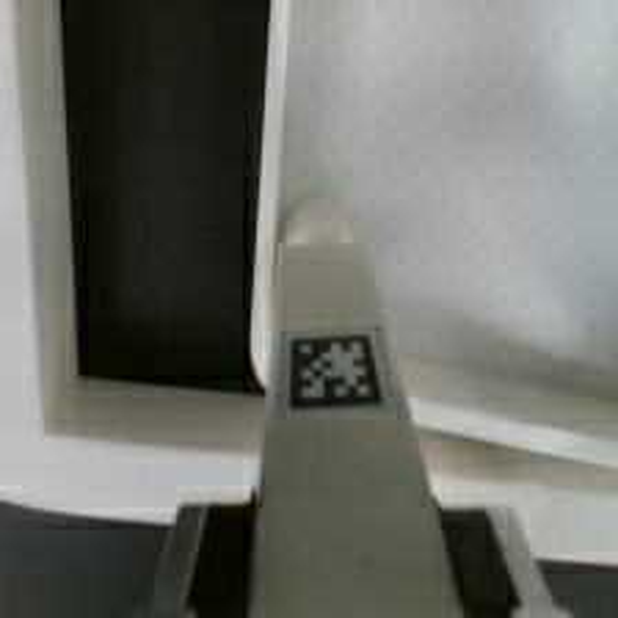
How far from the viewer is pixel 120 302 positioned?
0.194 m

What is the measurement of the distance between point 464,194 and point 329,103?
5.0 cm

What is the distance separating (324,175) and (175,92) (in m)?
0.072

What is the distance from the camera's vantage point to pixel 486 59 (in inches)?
5.64

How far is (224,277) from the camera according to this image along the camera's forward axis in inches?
7.62

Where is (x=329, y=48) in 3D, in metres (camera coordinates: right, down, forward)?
(0.005, -0.046, 0.138)

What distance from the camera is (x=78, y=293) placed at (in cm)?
19.2

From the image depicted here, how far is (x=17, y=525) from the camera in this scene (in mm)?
214

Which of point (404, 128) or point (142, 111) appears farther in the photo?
point (142, 111)

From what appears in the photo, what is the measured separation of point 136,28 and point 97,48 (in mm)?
16

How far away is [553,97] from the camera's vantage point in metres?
0.166

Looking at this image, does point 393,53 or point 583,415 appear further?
point 583,415

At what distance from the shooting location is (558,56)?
17.8cm

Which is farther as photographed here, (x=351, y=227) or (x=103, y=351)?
(x=103, y=351)

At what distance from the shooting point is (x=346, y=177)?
14.6 centimetres

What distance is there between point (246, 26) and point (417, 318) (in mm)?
93

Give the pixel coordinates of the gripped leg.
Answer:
[337,415]

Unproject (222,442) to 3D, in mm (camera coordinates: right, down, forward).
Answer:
(-38, 32, 180)
